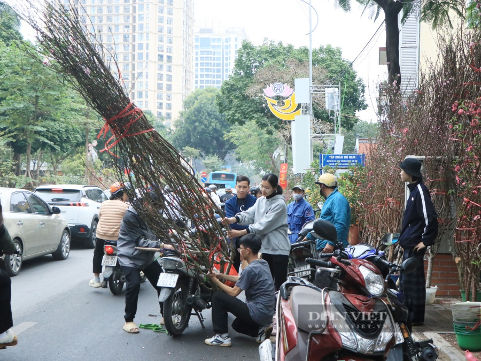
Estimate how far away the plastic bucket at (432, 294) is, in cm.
662.1
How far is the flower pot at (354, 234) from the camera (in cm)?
1002.3
